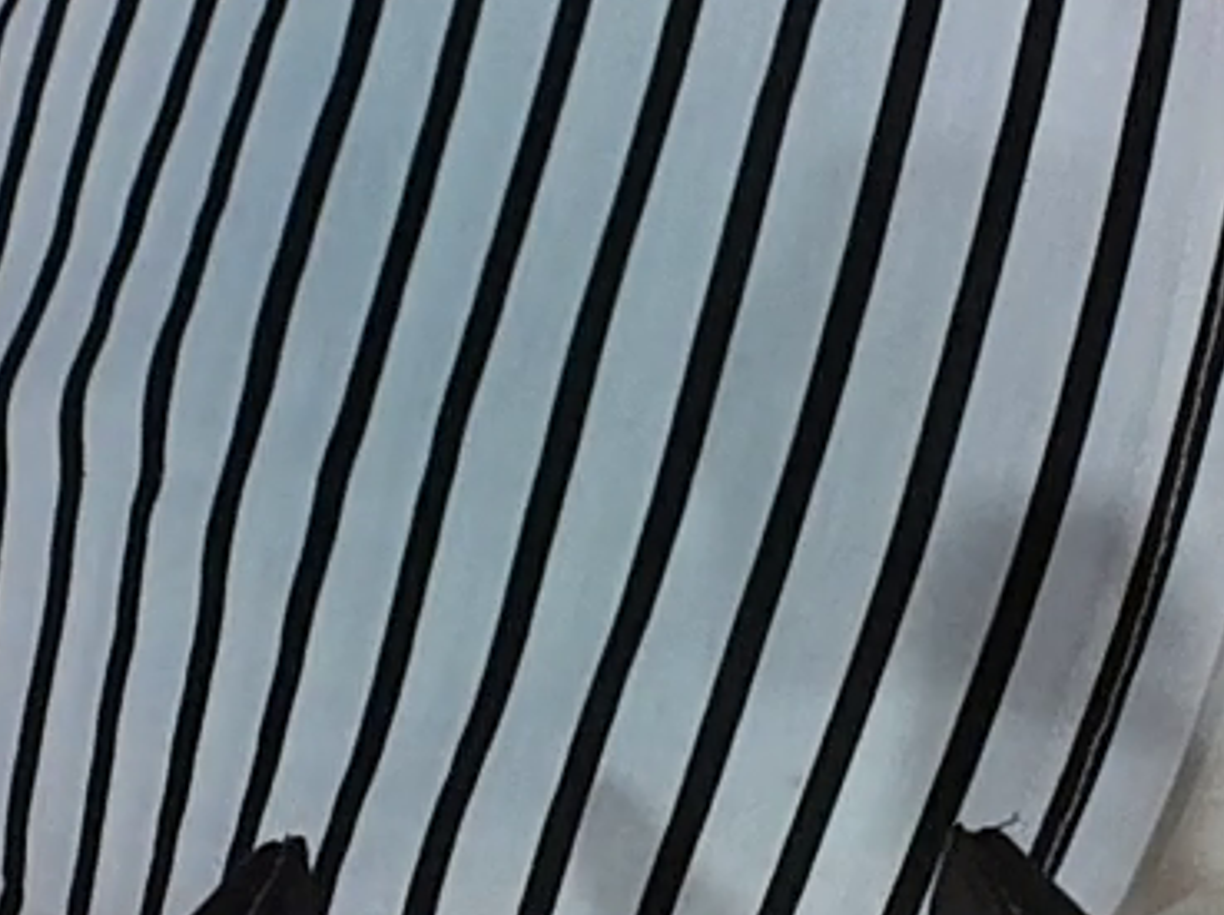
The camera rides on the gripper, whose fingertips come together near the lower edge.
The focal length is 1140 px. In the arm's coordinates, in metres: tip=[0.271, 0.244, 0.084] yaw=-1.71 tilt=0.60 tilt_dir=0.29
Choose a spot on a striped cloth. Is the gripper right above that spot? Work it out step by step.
Striped cloth: pixel (466, 220)
Going straight down, the gripper lands at: (762, 711)
Offset right in the image ~ -0.046 m
Offset up in the image ~ 0.079 m
Image right, in the arm's axes = (cos(yaw), sin(yaw)) = (cos(-1.71), sin(-1.71)) = (-0.139, -0.990)
Image up, in the arm's axes = (-sin(yaw), cos(yaw)) = (0.990, -0.139)
Move = offset right * image right + offset up * image up = -0.046 * (-0.139, -0.990) + 0.079 * (0.990, -0.139) = (0.085, 0.035) m
Goal = tip + move = (0.271, 0.244) + (0.085, 0.035) = (0.356, 0.279) m
Length of the move = sqrt(0.085**2 + 0.035**2) = 0.092 m
Lined up (within 0.02 m)? 0.092 >= 0.02, so no
